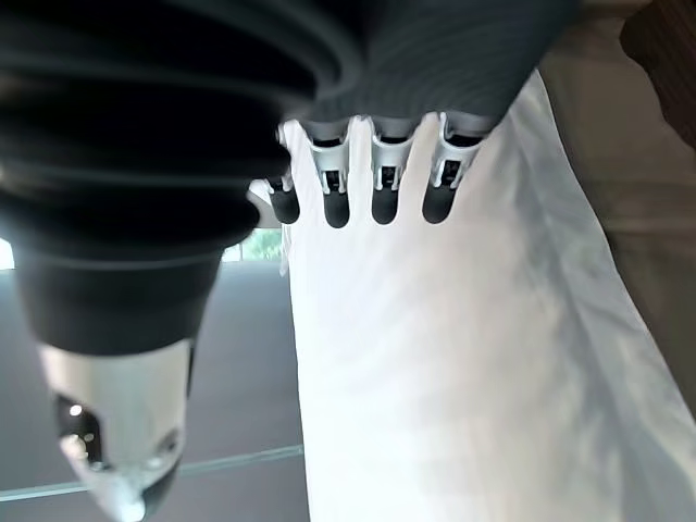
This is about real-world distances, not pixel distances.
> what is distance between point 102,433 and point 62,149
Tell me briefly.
About 6.3 cm, straight-line.
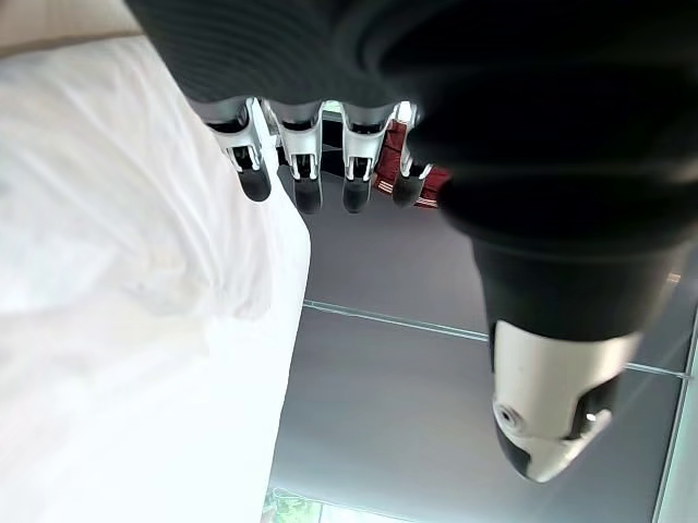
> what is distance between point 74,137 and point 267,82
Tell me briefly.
About 24.7 cm, straight-line.
